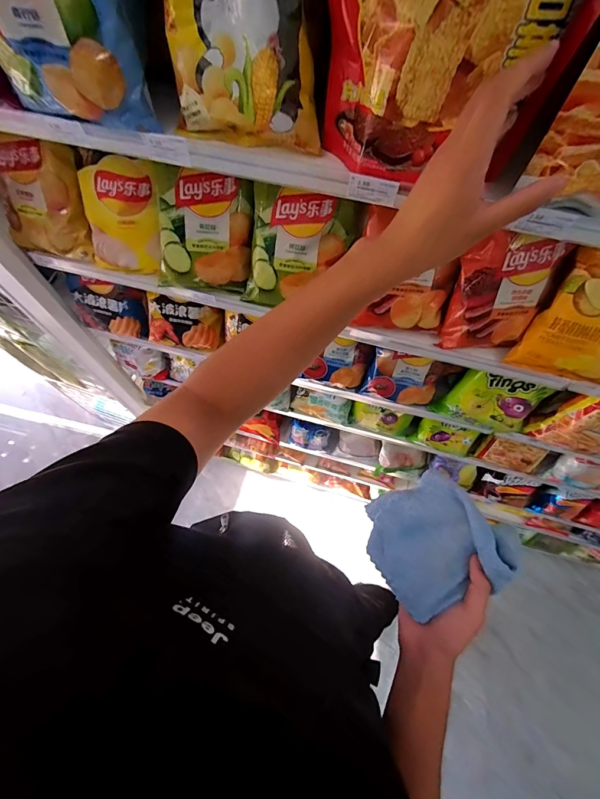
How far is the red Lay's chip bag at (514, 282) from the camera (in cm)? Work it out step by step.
Edge pixels: (439, 346), (573, 247)
Actual size ≈ 23.1 cm
Size in pixels = √((573 − 439)² + (346 − 247)²) = 167 px
Focal length ≈ 360 px
Distance from the camera = focal length × actual size / size in pixels = 360 × 23.1 / 167 = 49.8 cm
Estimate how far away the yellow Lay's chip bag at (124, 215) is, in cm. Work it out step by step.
Edge pixels: (115, 155), (125, 272)
Actual size ≈ 18.0 cm
Size in pixels = √((125 − 115)² + (272 − 155)²) = 117 px
Distance from the camera = focal length × actual size / size in pixels = 360 × 18.0 / 117 = 55.4 cm
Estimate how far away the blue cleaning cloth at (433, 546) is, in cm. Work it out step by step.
Edge pixels: (391, 592), (514, 529)
Actual size ≈ 16.8 cm
Size in pixels = √((514 − 391)² + (592 − 529)²) = 138 px
Distance from the camera = focal length × actual size / size in pixels = 360 × 16.8 / 138 = 43.8 cm
